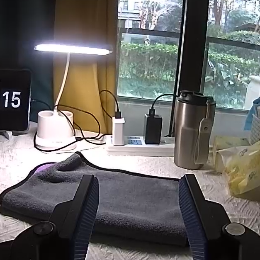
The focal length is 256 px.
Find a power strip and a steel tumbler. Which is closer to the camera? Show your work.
Power strip: at (137, 146), depth ≈ 61.1 cm
Steel tumbler: at (192, 130), depth ≈ 53.8 cm
Compare the depths: 53.8 < 61.1
Closer to the camera: steel tumbler
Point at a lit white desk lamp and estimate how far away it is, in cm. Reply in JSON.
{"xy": [59, 128], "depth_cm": 63.0}
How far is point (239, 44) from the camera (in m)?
2.169
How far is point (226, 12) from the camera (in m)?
2.430
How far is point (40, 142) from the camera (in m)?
0.603
